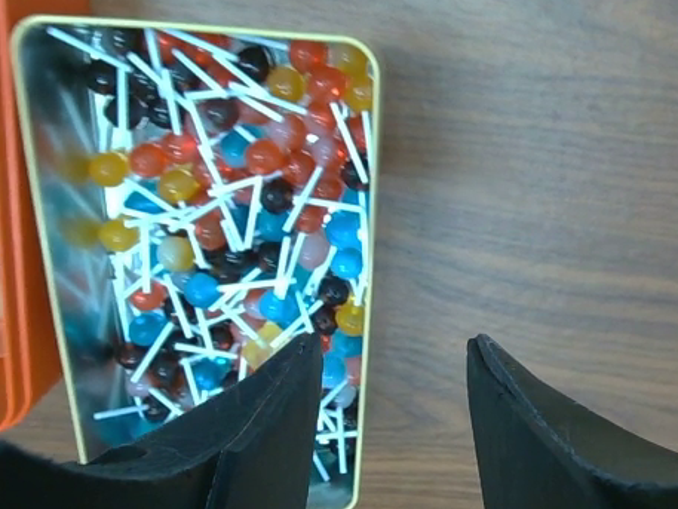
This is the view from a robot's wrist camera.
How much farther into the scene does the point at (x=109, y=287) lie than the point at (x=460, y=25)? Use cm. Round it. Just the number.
4
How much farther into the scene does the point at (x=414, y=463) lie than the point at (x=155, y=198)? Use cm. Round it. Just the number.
5
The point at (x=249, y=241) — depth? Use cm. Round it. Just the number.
23
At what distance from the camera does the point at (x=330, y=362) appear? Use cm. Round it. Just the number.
26
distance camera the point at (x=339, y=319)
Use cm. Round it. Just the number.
25
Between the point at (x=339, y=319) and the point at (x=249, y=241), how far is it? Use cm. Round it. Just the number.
5
